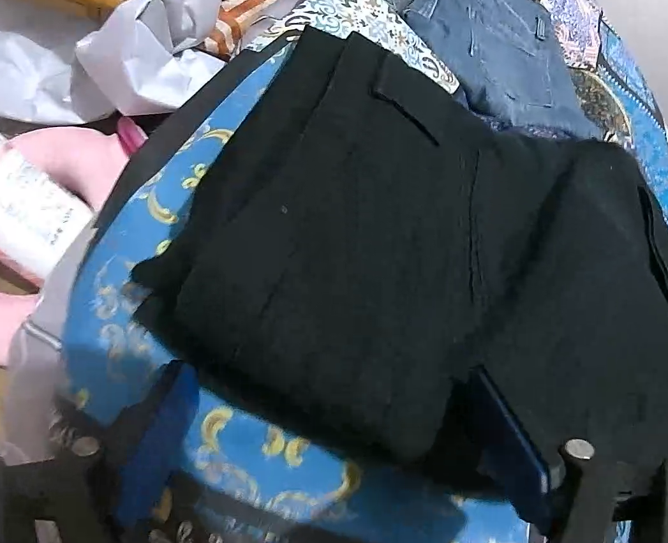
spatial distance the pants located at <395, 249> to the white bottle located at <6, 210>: 240 millimeters
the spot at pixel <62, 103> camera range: 261 millimeters
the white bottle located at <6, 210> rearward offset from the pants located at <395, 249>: 43 millimeters
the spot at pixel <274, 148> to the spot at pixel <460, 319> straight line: 96 millimeters
